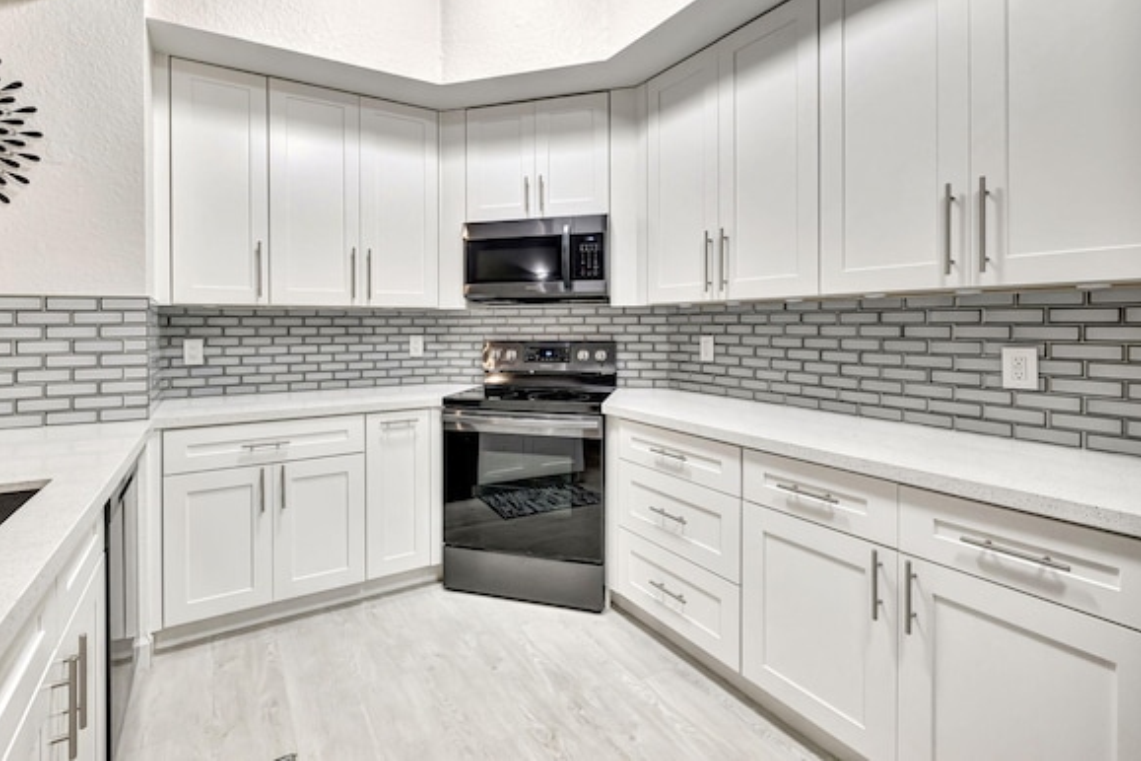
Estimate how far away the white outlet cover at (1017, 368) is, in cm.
161.8
